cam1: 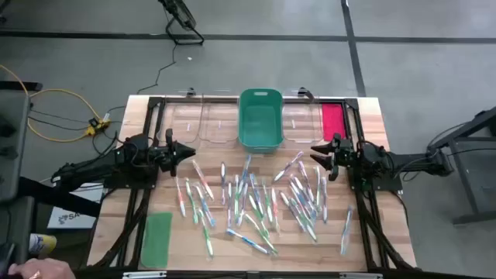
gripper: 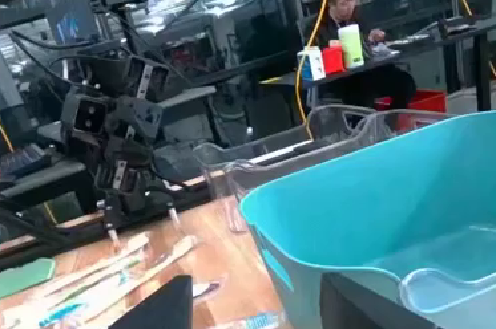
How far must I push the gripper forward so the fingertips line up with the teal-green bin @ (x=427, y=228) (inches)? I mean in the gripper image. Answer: 12.0 inches.
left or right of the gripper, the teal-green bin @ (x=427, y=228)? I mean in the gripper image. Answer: Right.
